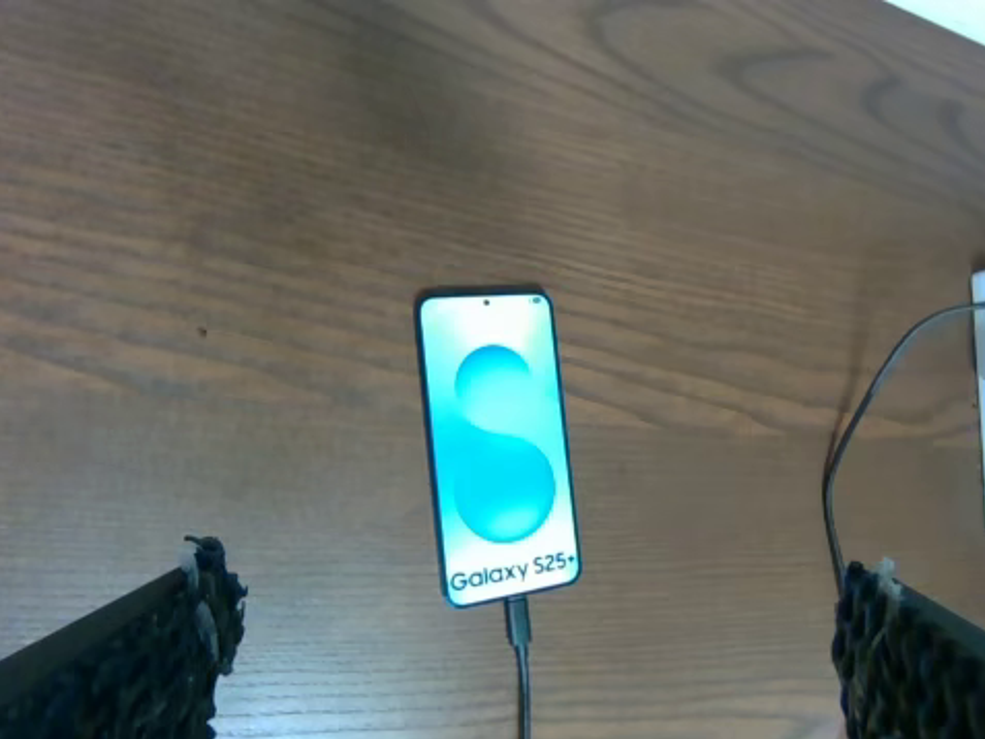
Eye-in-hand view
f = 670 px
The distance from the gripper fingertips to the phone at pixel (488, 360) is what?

25.6 cm.

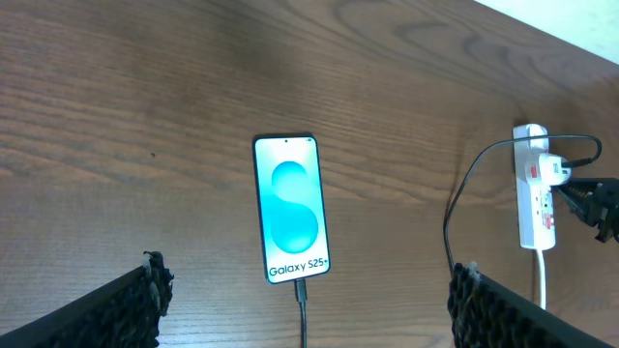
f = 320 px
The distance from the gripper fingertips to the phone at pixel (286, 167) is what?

25.7 cm.

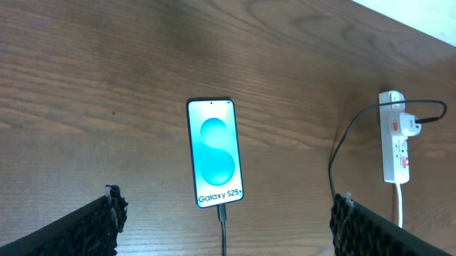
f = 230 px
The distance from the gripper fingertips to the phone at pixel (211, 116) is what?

25.9 cm.

